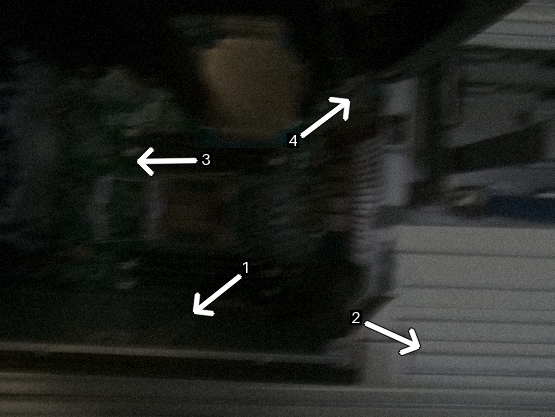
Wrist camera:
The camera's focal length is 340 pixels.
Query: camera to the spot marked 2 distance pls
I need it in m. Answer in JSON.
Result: {"result_m": 0.402}
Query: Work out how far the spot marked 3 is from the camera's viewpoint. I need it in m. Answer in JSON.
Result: {"result_m": 0.360}
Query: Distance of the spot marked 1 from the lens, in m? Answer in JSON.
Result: {"result_m": 0.328}
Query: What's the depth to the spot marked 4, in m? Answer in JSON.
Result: {"result_m": 0.313}
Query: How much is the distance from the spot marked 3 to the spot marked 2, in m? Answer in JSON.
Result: {"result_m": 0.380}
